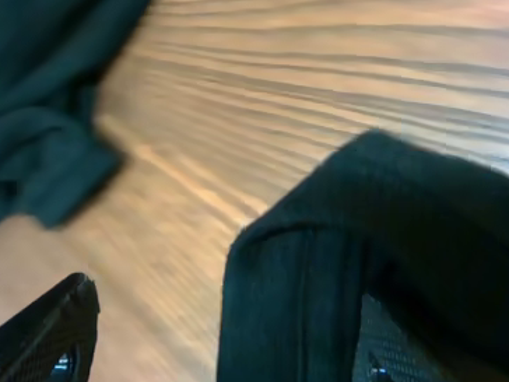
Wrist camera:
Prompt: In the direction the gripper is pointing, how far off is the dark cloth near [410, 227]? Roughly is fine. Spell it out.
Response: Six centimetres

